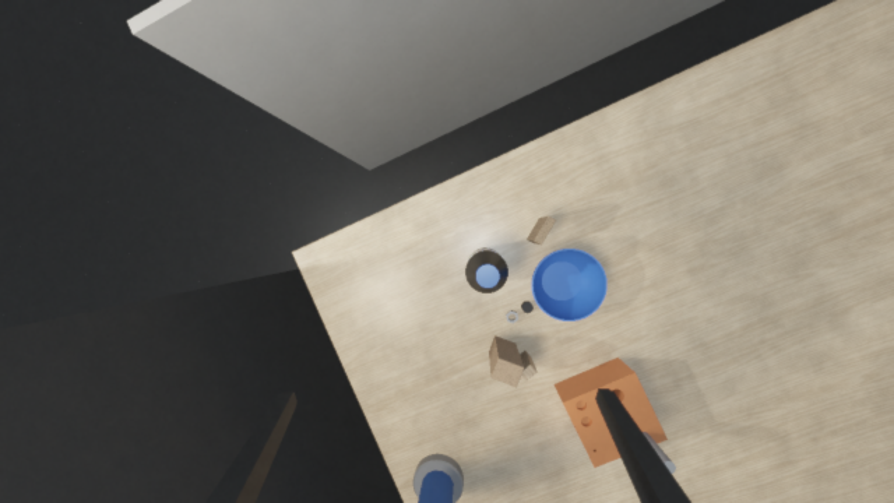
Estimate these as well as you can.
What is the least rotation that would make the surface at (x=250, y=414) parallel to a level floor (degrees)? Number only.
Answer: 90
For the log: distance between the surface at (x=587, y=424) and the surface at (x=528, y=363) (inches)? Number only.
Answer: 5.1
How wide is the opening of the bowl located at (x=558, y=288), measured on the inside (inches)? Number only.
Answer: 4.3
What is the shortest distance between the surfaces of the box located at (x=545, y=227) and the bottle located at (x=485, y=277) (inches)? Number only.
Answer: 2.0
